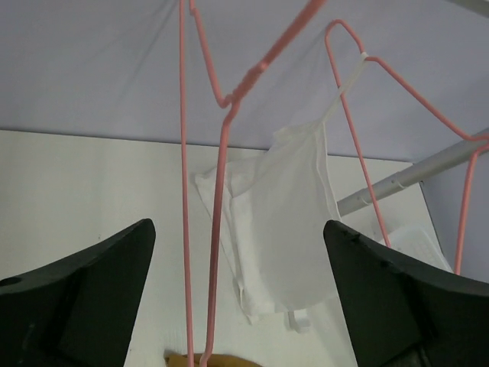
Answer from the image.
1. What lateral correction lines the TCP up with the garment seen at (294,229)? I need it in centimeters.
7.8 cm right
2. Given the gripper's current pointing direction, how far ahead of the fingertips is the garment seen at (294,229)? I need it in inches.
~6.8 in
